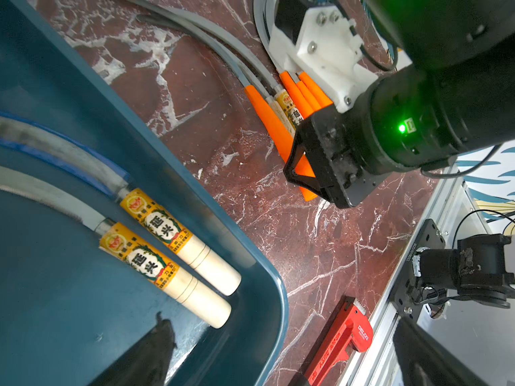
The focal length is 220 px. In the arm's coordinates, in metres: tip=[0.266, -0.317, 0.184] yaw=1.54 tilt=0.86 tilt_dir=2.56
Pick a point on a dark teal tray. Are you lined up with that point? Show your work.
Dark teal tray: pixel (59, 305)
Spot straight below the gripper: (206, 288)
Error right in the picture: about -0.106 m
Error up in the picture: about -0.007 m
Picture right, in the arm's axes = (cos(yaw), sin(yaw)) = (cos(1.54), sin(1.54)) = (0.031, 1.000)
Picture up, in the arm's axes = (-sin(yaw), cos(yaw)) = (-1.000, 0.031)
Move = error right * picture right + error up * picture up = -0.106 * (0.031, 1.000) + (-0.007) * (-1.000, 0.031) = (0.004, -0.106) m
Goal = tip + move = (0.266, -0.317) + (0.004, -0.106) = (0.270, -0.423) m
Length of the move = sqrt(0.004^2 + (-0.106)^2) = 0.106 m
Lined up (within 0.02 m)? 0.106 >= 0.02, so no
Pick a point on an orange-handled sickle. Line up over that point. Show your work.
Orange-handled sickle: pixel (299, 101)
Spot straight below the gripper: (206, 288)
Error right in the picture: about 0.116 m
Error up in the picture: about 0.234 m
Picture right, in the arm's axes = (cos(yaw), sin(yaw)) = (cos(1.54), sin(1.54)) = (0.031, 1.000)
Picture up, in the arm's axes = (-sin(yaw), cos(yaw)) = (-1.000, 0.031)
Move = error right * picture right + error up * picture up = 0.116 * (0.031, 1.000) + 0.234 * (-1.000, 0.031) = (-0.230, 0.123) m
Goal = tip + move = (0.266, -0.317) + (-0.230, 0.123) = (0.036, -0.194) m
Length of the move = sqrt((-0.230)^2 + 0.123^2) = 0.261 m
Lined up before moving (within 0.02 m)? 0.261 >= 0.02, so no
